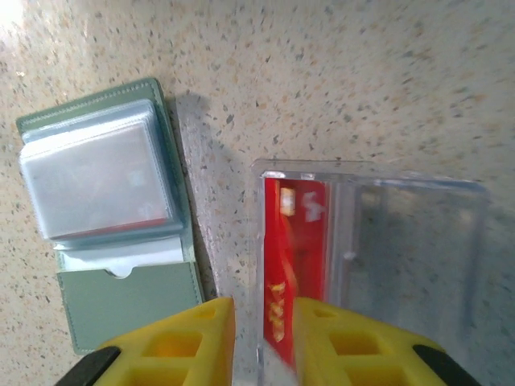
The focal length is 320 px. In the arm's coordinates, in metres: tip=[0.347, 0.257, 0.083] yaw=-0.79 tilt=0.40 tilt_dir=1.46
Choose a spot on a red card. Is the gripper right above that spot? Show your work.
Red card: at (294, 256)
Going straight down, the gripper lands at: (284, 269)
Gap right in the picture ~ 0.004 m
Gap up in the picture ~ 0.006 m
Picture right, in the arm's axes = (cos(yaw), sin(yaw)) = (cos(-0.79), sin(-0.79)) = (0.704, -0.710)
Picture up, in the arm's axes = (-sin(yaw), cos(yaw)) = (0.710, 0.704)
Move = gap right * picture right + gap up * picture up = 0.004 * (0.704, -0.710) + 0.006 * (0.710, 0.704) = (0.007, 0.001) m
New position = tip + move = (0.347, 0.257) + (0.007, 0.001) = (0.354, 0.258) m
Distance to move = sqrt(0.007**2 + 0.001**2) = 0.007 m
Lined up (within 0.02 m)? 0.007 < 0.02, so yes
